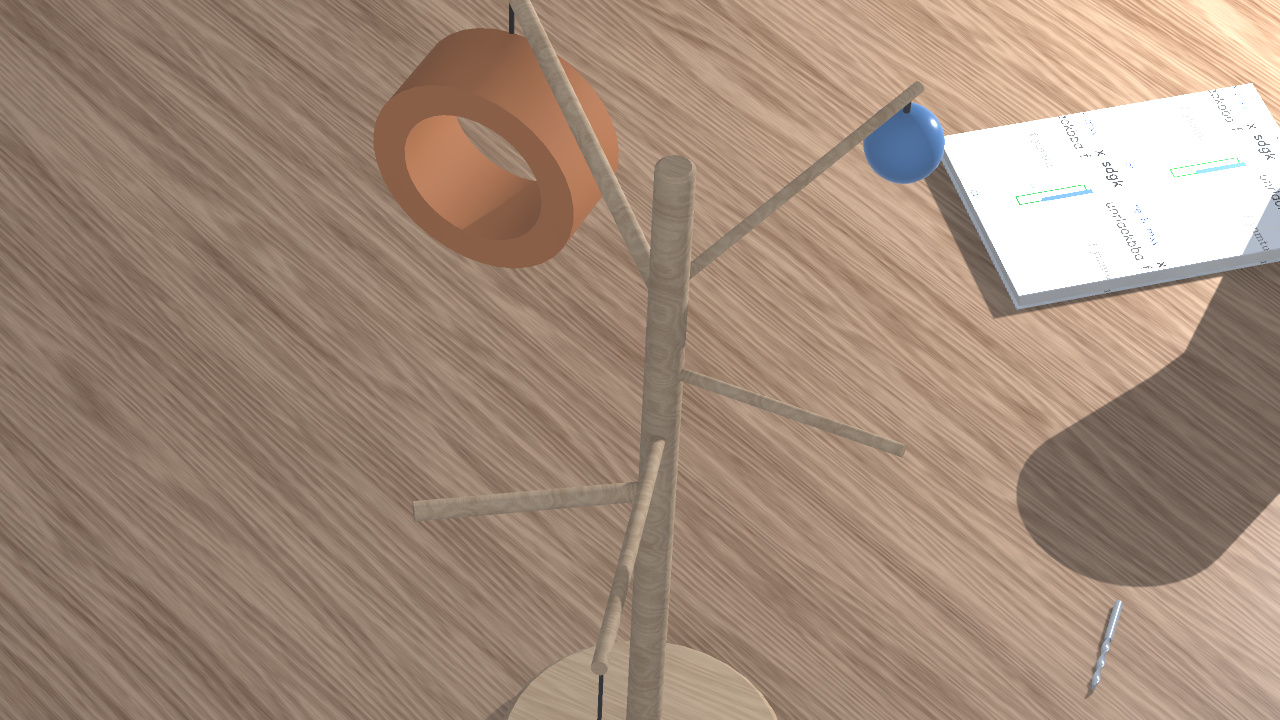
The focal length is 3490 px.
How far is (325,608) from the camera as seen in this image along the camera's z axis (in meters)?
1.937

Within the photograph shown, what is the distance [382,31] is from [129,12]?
0.166 metres

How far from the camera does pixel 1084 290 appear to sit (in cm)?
212.6

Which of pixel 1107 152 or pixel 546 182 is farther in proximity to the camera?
pixel 1107 152

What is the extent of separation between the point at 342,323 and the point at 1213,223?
541mm

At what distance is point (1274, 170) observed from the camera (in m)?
2.195

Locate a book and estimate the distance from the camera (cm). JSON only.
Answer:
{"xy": [1123, 194], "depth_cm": 217.5}

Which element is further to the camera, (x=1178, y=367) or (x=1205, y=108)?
(x=1205, y=108)

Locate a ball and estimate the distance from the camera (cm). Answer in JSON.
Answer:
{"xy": [906, 146], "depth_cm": 167.9}

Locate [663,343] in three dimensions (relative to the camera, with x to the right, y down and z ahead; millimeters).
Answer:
(11, -8, 1623)

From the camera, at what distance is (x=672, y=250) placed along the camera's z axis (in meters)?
1.579

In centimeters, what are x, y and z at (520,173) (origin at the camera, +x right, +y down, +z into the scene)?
(-7.5, -11.7, 218.7)

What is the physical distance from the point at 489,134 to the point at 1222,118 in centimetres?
46.7

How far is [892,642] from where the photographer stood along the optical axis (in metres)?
1.934

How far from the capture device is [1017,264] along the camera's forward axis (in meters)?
2.128

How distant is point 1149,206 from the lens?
85.37 inches

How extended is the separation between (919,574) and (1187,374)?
9.22 inches

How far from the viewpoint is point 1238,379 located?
2.084 m
